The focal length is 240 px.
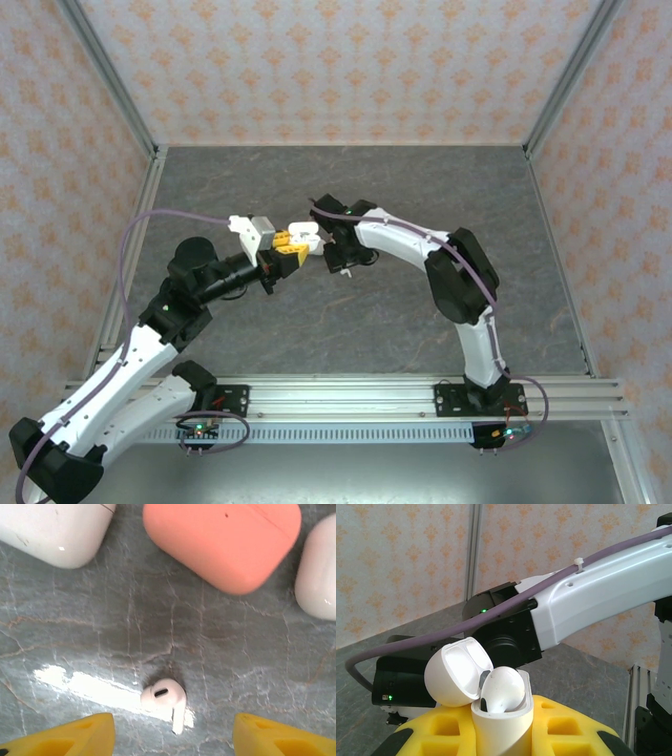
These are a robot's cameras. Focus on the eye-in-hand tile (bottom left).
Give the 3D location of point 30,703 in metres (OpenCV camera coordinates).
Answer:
(-0.075, 0.040, 0.130)

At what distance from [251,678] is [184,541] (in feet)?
0.256

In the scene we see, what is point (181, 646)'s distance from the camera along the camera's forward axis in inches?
4.79

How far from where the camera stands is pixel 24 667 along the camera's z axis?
0.409ft

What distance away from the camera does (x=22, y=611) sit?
4.64 inches

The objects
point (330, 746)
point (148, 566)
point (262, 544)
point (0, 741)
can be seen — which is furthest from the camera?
point (0, 741)

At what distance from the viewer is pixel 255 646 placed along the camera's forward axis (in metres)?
0.121

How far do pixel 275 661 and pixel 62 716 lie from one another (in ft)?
0.389

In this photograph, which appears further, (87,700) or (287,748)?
(87,700)

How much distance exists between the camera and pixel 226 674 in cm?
12.5

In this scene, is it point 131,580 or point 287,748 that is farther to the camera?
point 131,580

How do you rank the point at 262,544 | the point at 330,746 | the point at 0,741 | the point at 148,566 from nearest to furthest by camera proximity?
1. the point at 330,746
2. the point at 262,544
3. the point at 148,566
4. the point at 0,741

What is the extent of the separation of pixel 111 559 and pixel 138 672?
0.189 feet

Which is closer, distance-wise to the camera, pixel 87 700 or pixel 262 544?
pixel 262 544

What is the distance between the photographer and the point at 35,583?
11.5 centimetres

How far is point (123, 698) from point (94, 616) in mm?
46

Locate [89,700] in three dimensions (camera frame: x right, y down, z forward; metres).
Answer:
(-0.043, 0.038, 0.129)

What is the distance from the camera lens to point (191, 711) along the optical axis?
13.0 centimetres

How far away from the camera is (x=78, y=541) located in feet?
0.312

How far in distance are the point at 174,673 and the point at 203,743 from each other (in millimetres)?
47

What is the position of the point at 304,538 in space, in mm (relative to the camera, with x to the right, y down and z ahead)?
(63, -42, 108)

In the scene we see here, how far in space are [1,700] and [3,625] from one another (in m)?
0.042

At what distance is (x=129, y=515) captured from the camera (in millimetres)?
107
